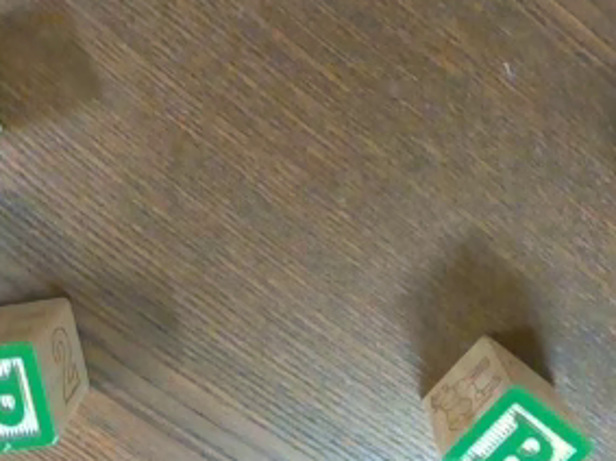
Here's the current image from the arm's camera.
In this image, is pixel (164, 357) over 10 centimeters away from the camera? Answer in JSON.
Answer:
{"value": true}
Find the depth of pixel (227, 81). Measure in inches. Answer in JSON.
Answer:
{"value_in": 7.7}
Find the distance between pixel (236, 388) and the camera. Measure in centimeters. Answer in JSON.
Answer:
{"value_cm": 22.1}
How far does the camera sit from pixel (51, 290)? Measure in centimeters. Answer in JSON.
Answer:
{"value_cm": 21.2}
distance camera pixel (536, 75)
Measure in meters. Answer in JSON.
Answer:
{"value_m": 0.196}
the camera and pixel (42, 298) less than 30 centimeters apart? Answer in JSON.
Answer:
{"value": true}
